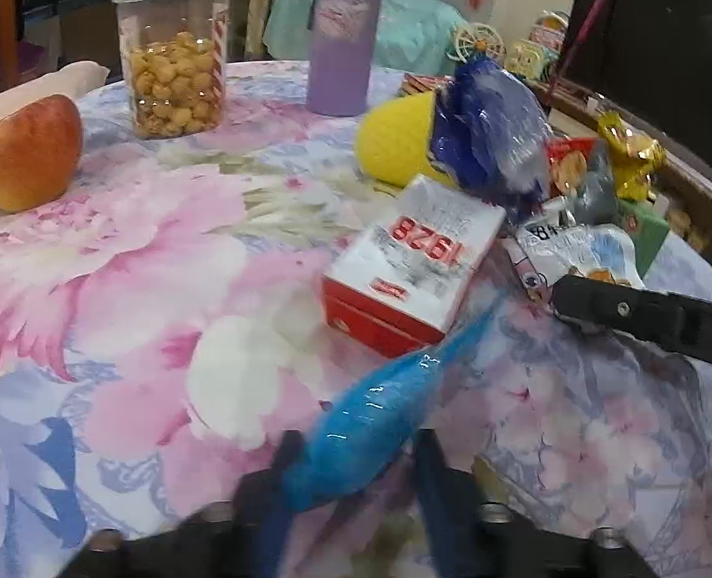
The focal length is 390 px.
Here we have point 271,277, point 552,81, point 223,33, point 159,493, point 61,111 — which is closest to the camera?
point 159,493

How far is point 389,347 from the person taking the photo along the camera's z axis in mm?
146

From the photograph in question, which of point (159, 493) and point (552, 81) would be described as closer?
point (159, 493)

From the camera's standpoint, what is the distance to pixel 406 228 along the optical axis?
0.163 meters

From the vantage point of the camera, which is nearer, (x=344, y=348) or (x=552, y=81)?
(x=344, y=348)

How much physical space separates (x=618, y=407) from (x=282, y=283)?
16.3 centimetres

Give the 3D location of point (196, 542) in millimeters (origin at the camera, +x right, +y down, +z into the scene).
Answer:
(-32, 49, 60)

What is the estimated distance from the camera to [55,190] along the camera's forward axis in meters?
0.210

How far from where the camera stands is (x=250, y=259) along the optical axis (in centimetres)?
17.9

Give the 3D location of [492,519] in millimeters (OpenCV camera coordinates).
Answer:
(30, 48, 69)

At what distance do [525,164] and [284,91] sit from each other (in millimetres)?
363

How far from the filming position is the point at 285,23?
1829 mm

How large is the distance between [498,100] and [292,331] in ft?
0.427

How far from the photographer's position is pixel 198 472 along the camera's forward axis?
10.6 centimetres

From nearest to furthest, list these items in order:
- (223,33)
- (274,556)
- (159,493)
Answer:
(274,556), (159,493), (223,33)

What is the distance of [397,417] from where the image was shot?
9.3 cm

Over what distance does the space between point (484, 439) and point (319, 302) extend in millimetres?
86

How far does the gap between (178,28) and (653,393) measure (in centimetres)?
40.1

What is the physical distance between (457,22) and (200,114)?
186.7cm

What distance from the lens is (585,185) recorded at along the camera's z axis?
0.674 feet

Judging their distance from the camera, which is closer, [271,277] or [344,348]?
[344,348]

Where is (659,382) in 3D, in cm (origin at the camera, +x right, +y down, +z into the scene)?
(16.1, 4.3, 15.7)

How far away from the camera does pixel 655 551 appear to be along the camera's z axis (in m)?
0.092
